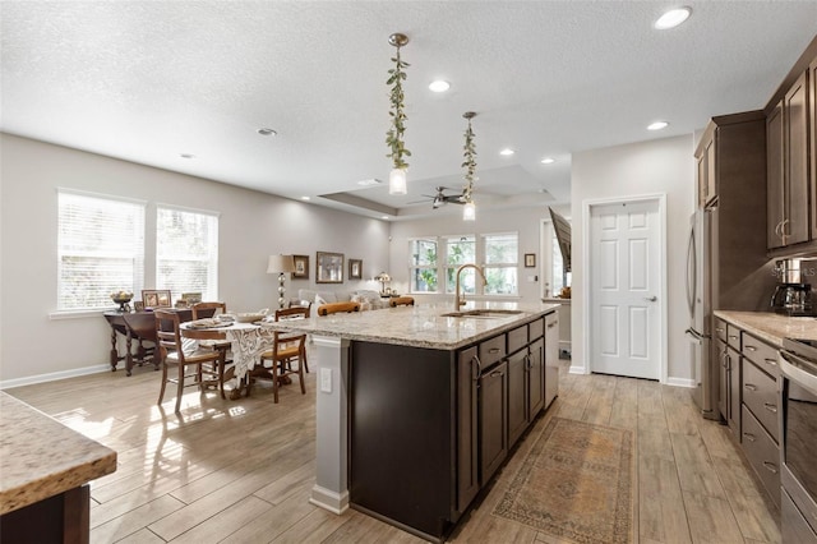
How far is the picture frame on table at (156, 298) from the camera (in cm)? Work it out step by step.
Edges: (141, 299), (171, 298)
Physical span: about 40.0 cm
Span in pixels = sqrt((171 - 141)^2 + (299 - 298)^2) = 30 px
Focal length: about 390 px
Depth = focal length * physical span / span in pixels = 390 * 40.0 / 30 = 520.0 cm
